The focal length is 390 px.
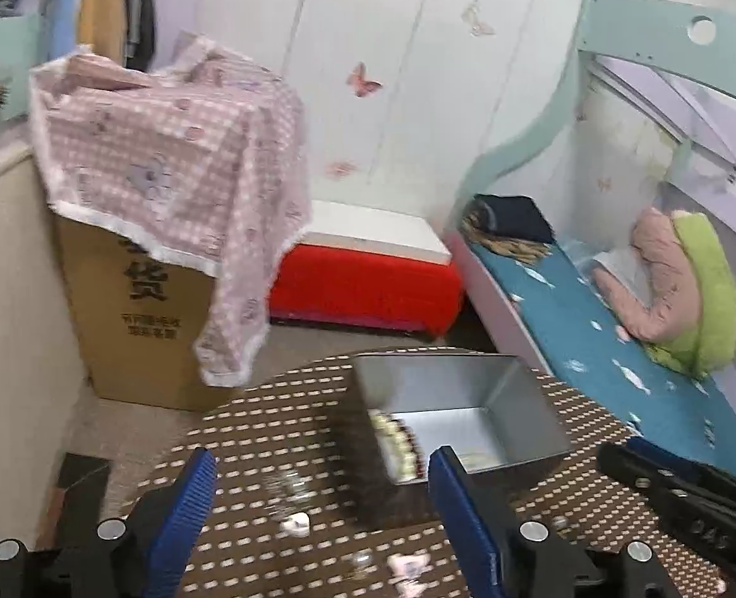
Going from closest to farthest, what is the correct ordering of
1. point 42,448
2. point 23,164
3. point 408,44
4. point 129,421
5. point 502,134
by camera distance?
point 23,164, point 42,448, point 129,421, point 408,44, point 502,134

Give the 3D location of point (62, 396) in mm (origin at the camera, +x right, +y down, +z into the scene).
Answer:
(-775, 222, 749)

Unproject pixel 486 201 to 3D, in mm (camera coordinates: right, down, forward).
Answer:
(464, -388, 1448)

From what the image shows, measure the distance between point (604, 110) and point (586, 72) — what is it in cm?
21.6

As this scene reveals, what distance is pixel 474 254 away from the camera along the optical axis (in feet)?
4.702

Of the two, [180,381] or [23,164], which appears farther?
[180,381]

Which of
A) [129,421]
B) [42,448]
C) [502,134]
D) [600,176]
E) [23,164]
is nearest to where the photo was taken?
[23,164]

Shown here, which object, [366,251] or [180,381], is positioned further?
[366,251]

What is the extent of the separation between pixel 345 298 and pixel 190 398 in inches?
24.39

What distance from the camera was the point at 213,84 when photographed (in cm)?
97.5

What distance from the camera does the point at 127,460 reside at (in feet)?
2.723

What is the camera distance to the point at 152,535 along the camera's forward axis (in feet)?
0.201

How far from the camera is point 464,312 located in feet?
5.618

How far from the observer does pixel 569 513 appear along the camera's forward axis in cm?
26.0

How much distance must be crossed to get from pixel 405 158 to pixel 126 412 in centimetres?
133.1

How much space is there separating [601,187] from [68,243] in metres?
2.082

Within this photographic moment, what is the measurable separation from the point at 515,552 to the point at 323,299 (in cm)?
129.2

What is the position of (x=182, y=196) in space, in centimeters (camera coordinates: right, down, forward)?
(-31.9, -19.1, 61.9)

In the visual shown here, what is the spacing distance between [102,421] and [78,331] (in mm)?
283

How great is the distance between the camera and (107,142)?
22.23 inches

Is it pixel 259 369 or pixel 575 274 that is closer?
pixel 259 369

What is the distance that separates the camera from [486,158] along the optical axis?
4.904 feet

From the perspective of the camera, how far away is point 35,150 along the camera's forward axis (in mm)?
507
